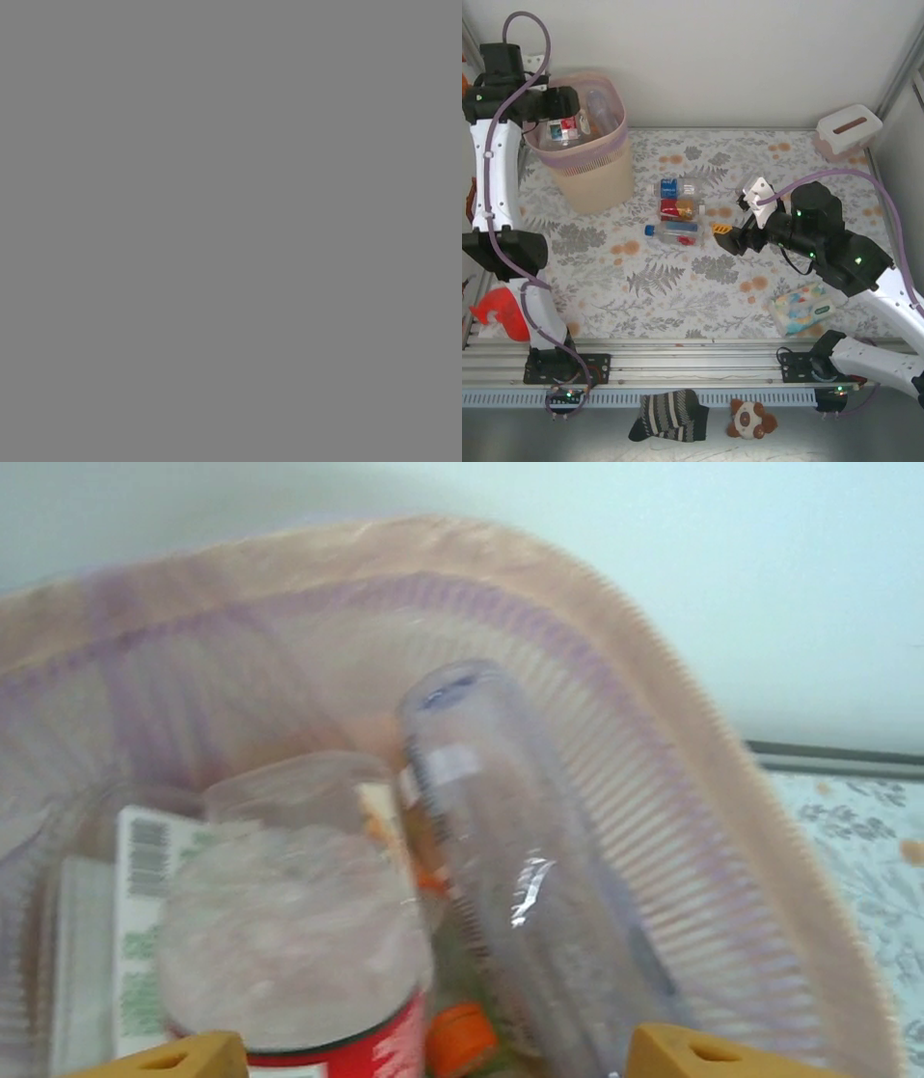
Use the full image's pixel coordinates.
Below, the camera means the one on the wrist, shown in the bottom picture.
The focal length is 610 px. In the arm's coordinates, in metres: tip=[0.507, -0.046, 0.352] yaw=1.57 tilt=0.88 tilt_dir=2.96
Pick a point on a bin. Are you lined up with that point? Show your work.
Bin: pixel (555, 570)
Spot straight below the gripper: (397, 1069)
Offset right in the picture ≈ 0.055 m
Offset up in the picture ≈ 0.165 m
Picture right, in the arm's axes = (cos(yaw), sin(yaw)) = (cos(1.57), sin(1.57)) = (0.001, 1.000)
Picture up, in the arm's axes = (-sin(yaw), cos(yaw)) = (-1.000, 0.001)
Move = offset right × picture right + offset up × picture up = 0.055 × (0.001, 1.000) + 0.165 × (-1.000, 0.001) = (-0.165, 0.055) m
Goal = tip + move = (0.507, -0.046) + (-0.165, 0.055) = (0.342, 0.009) m
Distance to move = √((-0.165)² + 0.055²) = 0.174 m
Lined up (within 0.02 m)? 0.174 ≥ 0.02, so no
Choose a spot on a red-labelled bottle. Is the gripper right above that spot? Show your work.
Red-labelled bottle: pixel (310, 972)
Spot straight below the gripper: (397, 1069)
Offset right in the picture ≈ -0.020 m
Offset up in the picture ≈ 0.017 m
Picture right, in the arm's axes = (cos(yaw), sin(yaw)) = (cos(1.57), sin(1.57)) = (0.001, 1.000)
Picture up, in the arm's axes = (-sin(yaw), cos(yaw)) = (-1.000, 0.001)
Move = offset right × picture right + offset up × picture up = -0.020 × (0.001, 1.000) + 0.017 × (-1.000, 0.001) = (-0.017, -0.020) m
Goal = tip + move = (0.507, -0.046) + (-0.017, -0.020) = (0.490, -0.066) m
Distance to move = √((-0.017)² + (-0.020)²) = 0.026 m
Lined up (within 0.02 m)? 0.026 ≥ 0.02, so no
